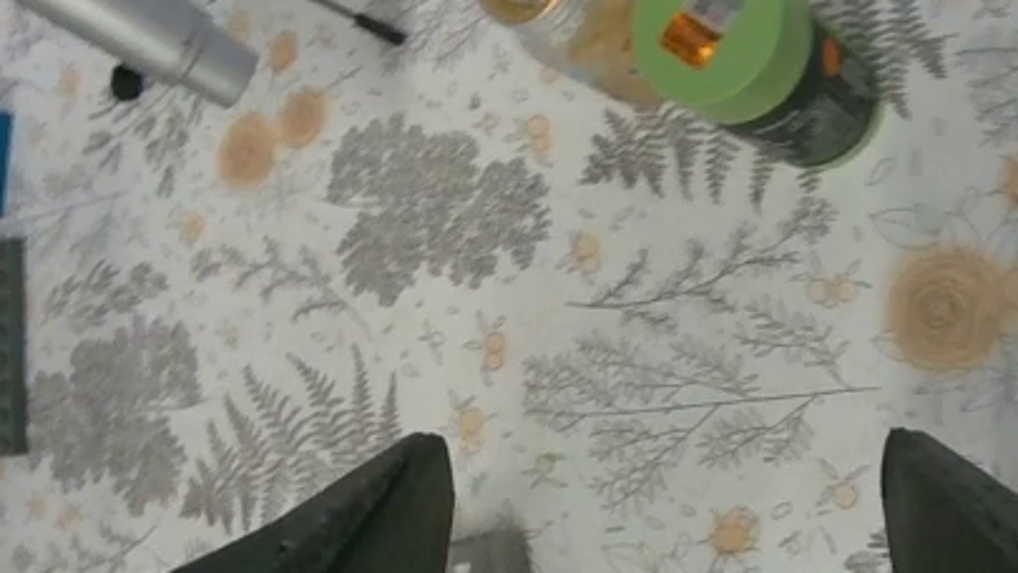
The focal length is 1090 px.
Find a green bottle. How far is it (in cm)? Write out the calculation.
Pixel: (737, 54)
Edge pixels: (707, 116), (809, 5)
Span in the image = sqrt((809 - 707)**2 + (116 - 5)**2) = 151 px
Physical span ~ 4.5 cm
Depth = focal length * physical span / span in the image = 1090 * 4.5 / 151 = 32.5 cm
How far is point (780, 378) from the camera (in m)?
0.419
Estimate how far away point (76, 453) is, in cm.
60.3
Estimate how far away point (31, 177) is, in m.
0.638
